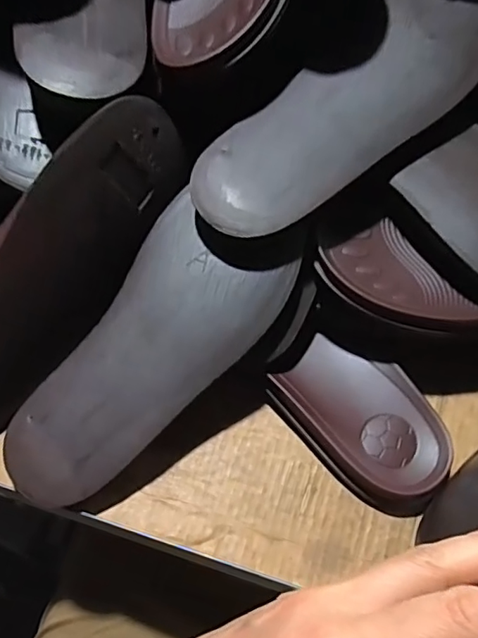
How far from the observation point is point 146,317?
14.35 inches

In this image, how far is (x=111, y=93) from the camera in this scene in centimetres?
35.4

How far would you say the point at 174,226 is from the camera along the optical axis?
0.380 m

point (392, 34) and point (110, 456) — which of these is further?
point (392, 34)

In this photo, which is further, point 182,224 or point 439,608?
point 182,224

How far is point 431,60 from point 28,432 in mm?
364

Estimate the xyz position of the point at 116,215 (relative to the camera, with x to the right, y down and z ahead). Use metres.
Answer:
(-0.081, -0.063, 0.367)

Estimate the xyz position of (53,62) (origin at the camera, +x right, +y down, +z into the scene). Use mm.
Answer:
(-113, -149, 357)

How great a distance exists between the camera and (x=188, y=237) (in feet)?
1.233

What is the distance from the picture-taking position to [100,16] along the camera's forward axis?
38.1cm

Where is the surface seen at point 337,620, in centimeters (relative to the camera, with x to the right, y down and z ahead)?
(3.1, 9.3, 15.1)

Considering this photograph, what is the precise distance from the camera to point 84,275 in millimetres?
365

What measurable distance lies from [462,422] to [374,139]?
0.202 metres

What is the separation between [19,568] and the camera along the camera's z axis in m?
1.135

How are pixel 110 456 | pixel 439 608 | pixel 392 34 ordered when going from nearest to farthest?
pixel 439 608
pixel 110 456
pixel 392 34

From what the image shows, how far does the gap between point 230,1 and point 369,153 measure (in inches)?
5.23

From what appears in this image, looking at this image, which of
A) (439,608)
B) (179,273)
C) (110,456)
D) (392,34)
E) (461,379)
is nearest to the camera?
(439,608)

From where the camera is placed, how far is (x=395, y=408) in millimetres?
374

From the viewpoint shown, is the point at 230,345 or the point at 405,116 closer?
the point at 230,345

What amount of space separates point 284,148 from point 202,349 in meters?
0.140

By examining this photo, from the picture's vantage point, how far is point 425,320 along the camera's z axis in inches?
14.84

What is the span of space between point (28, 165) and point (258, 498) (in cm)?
26.9
